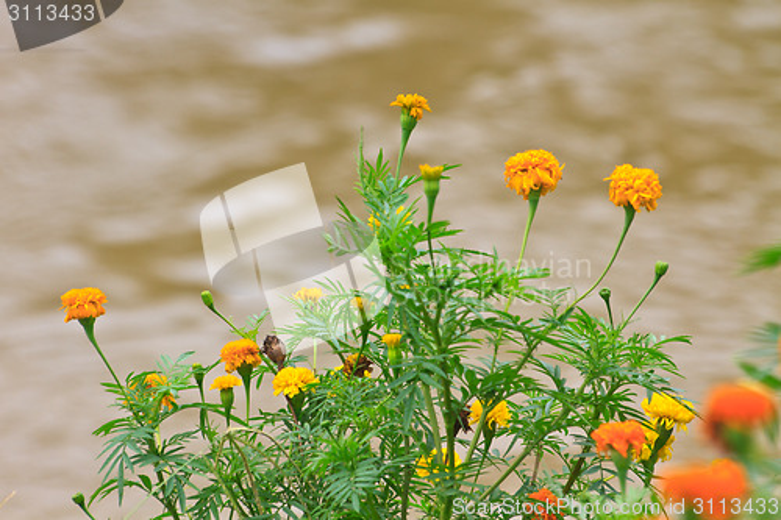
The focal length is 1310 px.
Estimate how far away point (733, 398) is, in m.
0.85
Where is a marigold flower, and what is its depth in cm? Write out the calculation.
Position in the image: (708, 487)
Edge pixels: (663, 486), (747, 487)
Span in pixels = √((747 - 663)² + (487 - 486)²) = 84 px
Actual span ≈ 5.4 cm
Distance from the camera = focal length · actual span / span in pixels = 1310 · 5.4 / 84 = 84.2 cm
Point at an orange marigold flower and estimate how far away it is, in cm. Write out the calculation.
Position in the image: (738, 408)
Edge pixels: (703, 416), (773, 402)
Span in pixels = √((773 - 703)² + (416 - 402)²) = 71 px
Actual span ≈ 4.6 cm
Distance from the camera = focal length · actual span / span in pixels = 1310 · 4.6 / 71 = 84.9 cm
